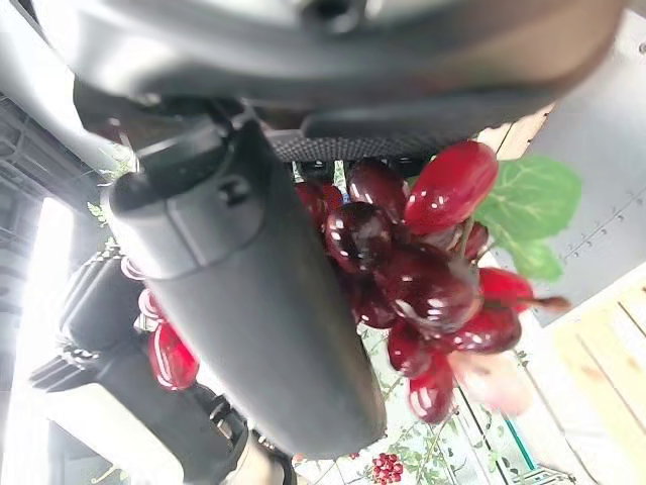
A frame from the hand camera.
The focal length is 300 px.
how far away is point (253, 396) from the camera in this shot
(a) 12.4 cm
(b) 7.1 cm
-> (b) 7.1 cm
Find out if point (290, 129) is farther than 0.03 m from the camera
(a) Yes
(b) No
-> (a) Yes
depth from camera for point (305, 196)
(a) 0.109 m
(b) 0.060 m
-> (a) 0.109 m
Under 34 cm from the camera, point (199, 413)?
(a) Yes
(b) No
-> (a) Yes
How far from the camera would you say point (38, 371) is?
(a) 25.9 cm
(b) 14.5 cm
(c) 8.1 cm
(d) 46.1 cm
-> (b) 14.5 cm
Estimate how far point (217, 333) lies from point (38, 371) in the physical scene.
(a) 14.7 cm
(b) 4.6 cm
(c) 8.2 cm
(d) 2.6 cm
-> (a) 14.7 cm
